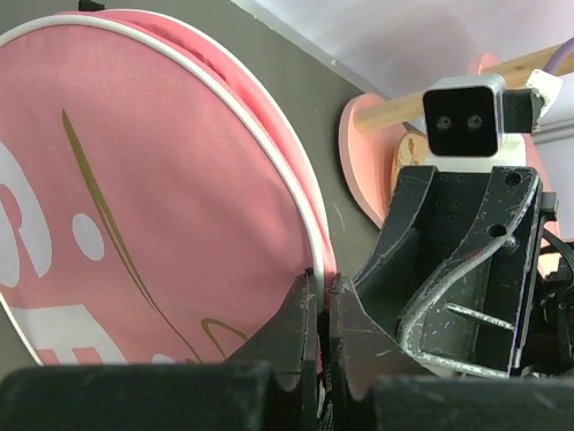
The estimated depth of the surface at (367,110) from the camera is 0.57 metres.
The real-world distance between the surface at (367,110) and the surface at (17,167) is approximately 0.44 metres.
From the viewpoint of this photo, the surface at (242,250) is 0.16 metres away.
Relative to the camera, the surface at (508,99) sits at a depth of 0.24 metres.
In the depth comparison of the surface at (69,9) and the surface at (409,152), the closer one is the surface at (69,9).
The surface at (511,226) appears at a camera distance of 0.19 metres.
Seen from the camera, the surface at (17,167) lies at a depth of 0.21 metres.
